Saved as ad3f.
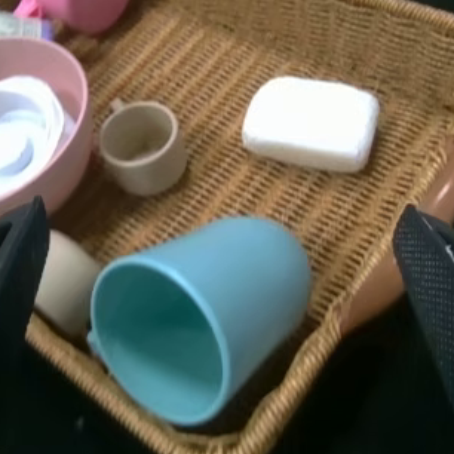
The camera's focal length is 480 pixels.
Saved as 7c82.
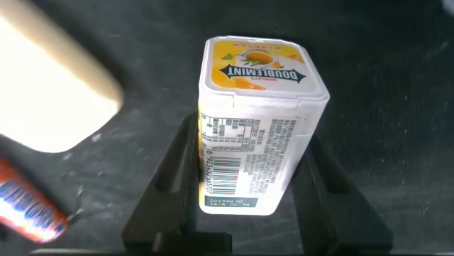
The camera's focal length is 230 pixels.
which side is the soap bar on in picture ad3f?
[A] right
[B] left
A
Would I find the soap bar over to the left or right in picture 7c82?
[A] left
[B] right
A
